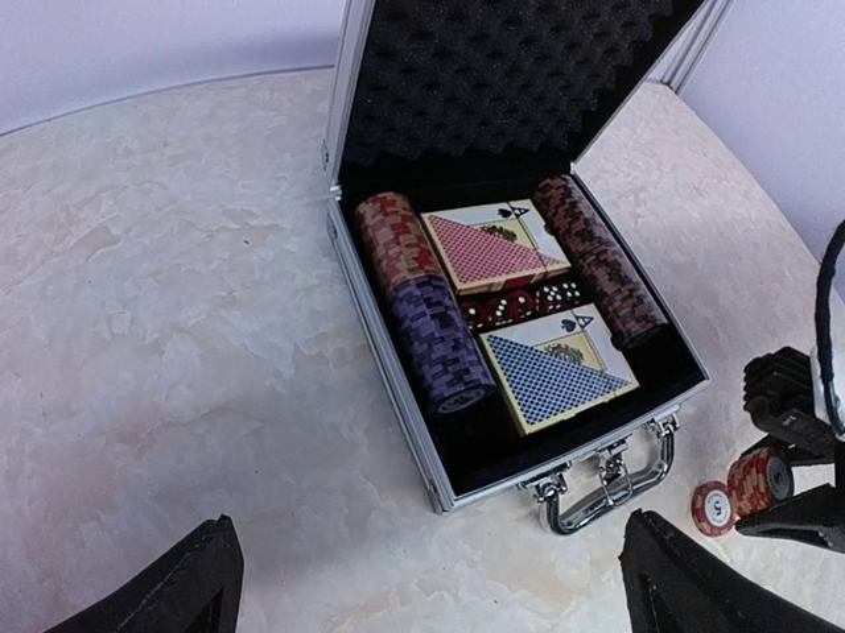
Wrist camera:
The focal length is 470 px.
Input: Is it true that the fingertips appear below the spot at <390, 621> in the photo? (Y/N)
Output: N
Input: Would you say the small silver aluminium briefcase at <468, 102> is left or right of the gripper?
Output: right
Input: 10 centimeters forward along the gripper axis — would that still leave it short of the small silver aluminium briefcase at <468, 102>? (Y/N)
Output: Y
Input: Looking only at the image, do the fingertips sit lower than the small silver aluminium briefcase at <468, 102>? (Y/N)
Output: Y
